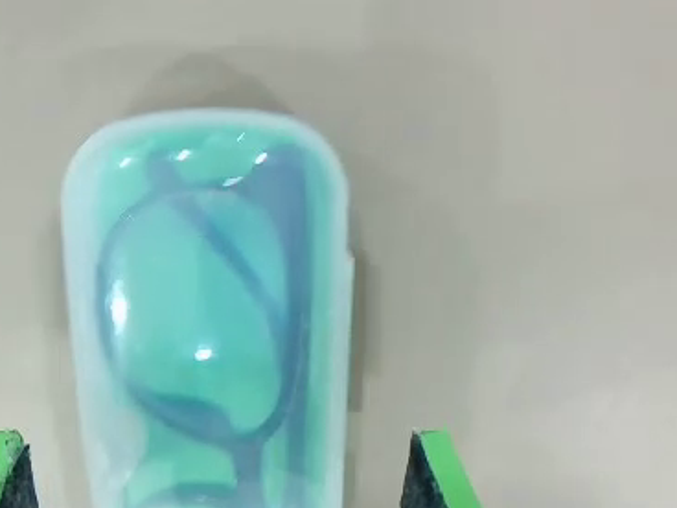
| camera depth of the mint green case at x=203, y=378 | 0.15 m. |
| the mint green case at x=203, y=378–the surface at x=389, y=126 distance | 0.07 m. |
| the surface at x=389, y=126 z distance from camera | 0.16 m. |
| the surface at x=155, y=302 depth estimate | 0.14 m. |
